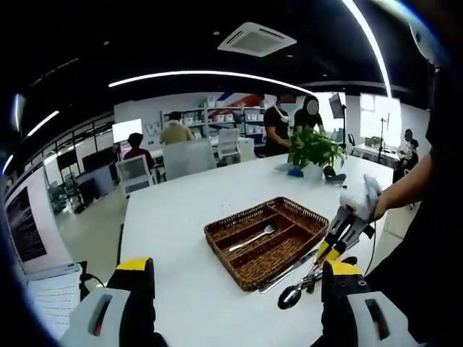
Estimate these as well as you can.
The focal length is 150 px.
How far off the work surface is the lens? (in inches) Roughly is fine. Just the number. 14
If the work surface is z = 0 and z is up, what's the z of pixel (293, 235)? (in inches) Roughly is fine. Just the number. 0
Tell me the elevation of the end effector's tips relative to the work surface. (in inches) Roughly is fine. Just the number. 10
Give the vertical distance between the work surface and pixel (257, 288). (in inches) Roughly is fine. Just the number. 0
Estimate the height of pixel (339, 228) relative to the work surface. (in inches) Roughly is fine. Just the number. 6
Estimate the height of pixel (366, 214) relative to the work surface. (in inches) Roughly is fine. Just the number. 8
